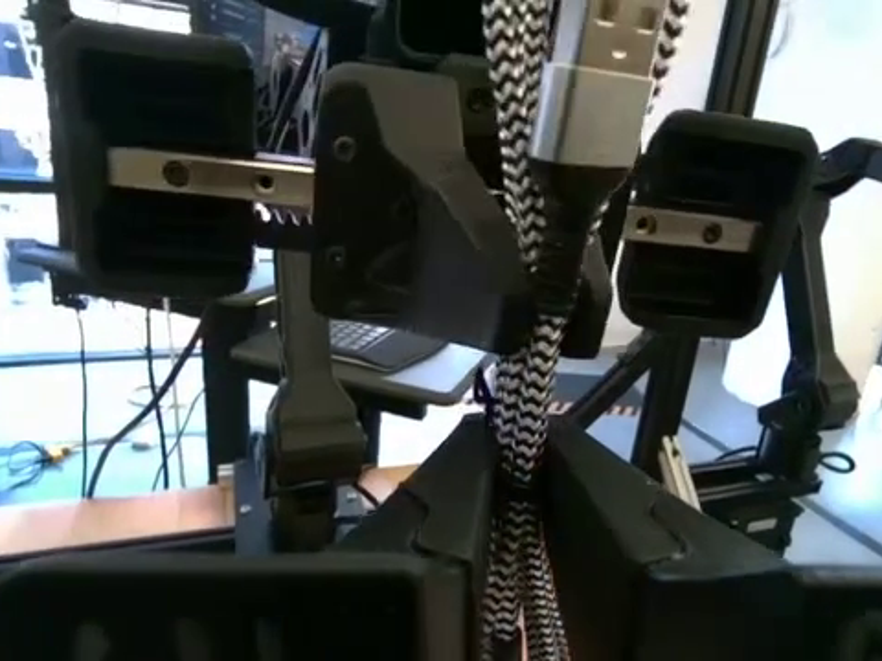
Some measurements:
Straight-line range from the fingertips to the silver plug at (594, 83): 0.062 meters.
